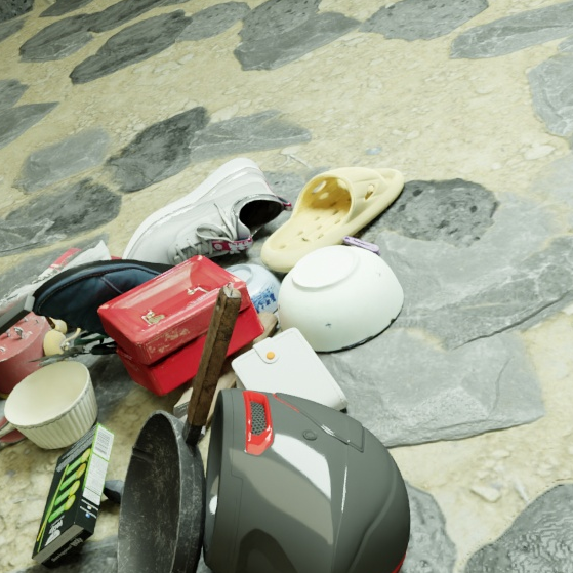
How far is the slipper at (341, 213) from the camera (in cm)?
127.7
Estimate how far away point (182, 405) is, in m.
1.07
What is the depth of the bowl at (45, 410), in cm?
117.2
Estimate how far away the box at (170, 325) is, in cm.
112.2
